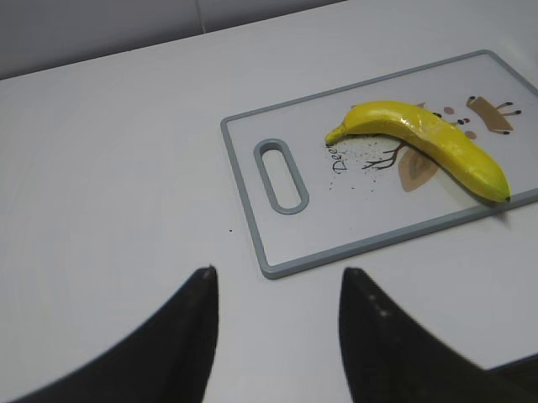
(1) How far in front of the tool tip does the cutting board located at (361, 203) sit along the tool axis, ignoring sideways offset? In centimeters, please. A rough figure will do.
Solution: 27
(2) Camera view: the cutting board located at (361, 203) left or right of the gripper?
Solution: right
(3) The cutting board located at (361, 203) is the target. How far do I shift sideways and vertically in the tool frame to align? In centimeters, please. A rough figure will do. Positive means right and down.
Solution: 8, 8
